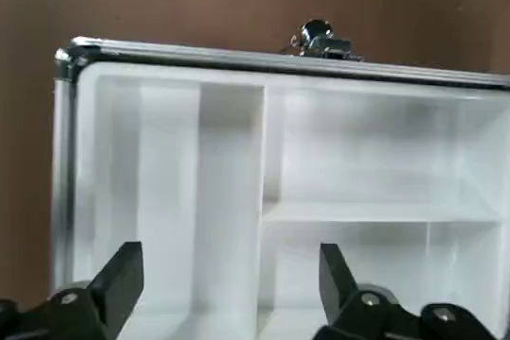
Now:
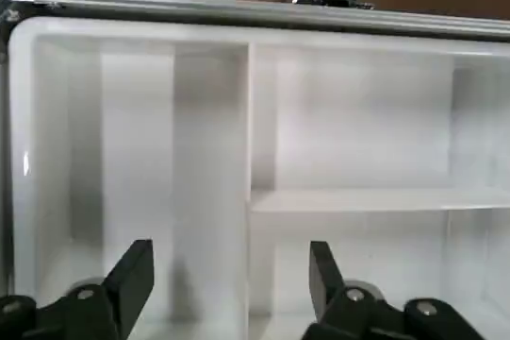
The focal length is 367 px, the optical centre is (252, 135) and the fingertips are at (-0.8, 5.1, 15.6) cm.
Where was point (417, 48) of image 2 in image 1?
[397, 91]
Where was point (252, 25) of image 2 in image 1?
[266, 71]
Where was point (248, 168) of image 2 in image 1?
[261, 184]
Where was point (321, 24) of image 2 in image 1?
[321, 72]
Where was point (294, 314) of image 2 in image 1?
[295, 308]
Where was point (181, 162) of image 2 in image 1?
[201, 175]
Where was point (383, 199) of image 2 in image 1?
[368, 209]
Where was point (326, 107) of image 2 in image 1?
[324, 132]
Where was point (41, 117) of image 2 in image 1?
[98, 140]
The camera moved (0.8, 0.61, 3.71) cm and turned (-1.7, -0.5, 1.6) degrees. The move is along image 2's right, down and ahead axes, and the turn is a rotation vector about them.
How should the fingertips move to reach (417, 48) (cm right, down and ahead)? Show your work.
In image 1: (397, 91)
Lens distortion: small
Corrected for the turn = (397, 91) rotated by (1.7, 0.5, -1.6) degrees = (400, 76)
Disparity in y = 76 - 48 = 28 px
Pixels from centre = 76 - 135 = -59 px
Depth = (focal length × move down - pixels from centre × move ahead) / disparity = (367 × 0.61 - (-59) × 3.71) / 28 = (223.87 - (-218.89)) / 28 = 442.76 / 28 = 15.8 cm
Right of the camera = (x - centre x) × depth / focal length = (417 - 252) × 15.8 / 367 = 7.1 cm
Down from the camera = (y - centre y) × depth / focal length = (48 - 135) × 15.8 / 367 = -3.7 cm
Offset = (right, down, depth) - fingertips = (7.1, -3.7, 15.8) - (-0.8, 5.1, 15.6) = (7.9, -8.8, 0.2) cm
Would closing now pinch that exact spot? no
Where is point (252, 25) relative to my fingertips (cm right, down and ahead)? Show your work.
In image 1: (266, 71)
Lens distortion: small
Corrected for the turn = (266, 71) rotated by (1.7, 0.5, -1.6) degrees = (267, 59)
Disparity in y = 59 - 25 = 34 px
Pixels from centre = 59 - 135 = -76 px
Depth = (focal length × move down - pixels from centre × move ahead) / disparity = (367 × 0.61 - (-76) × 3.71) / 34 = (223.87 - (-281.96)) / 34 = 505.83 / 34 = 14.9 cm
Right of the camera = (x - centre x) × depth / focal length = (252 - 252) × 14.9 / 367 = 0.0 cm
Down from the camera = (y - centre y) × depth / focal length = (25 - 135) × 14.9 / 367 = -4.5 cm
Offset = (right, down, depth) - fingertips = (0.0, -4.5, 14.9) - (-0.8, 5.1, 15.6) = (0.8, -9.6, -0.7) cm
Would closing now pinch that exact spot? no
